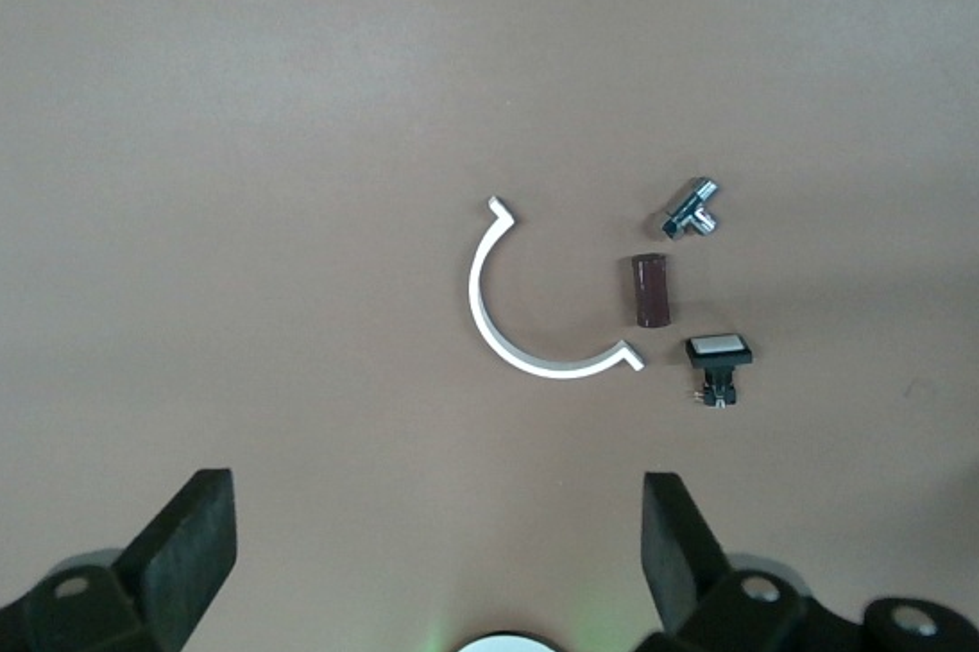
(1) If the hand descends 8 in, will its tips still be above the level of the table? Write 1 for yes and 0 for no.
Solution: 1
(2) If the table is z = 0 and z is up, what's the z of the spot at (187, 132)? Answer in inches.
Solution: 0.0 in
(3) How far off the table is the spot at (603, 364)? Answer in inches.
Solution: 0.9 in
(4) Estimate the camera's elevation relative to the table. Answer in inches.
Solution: 24.2 in
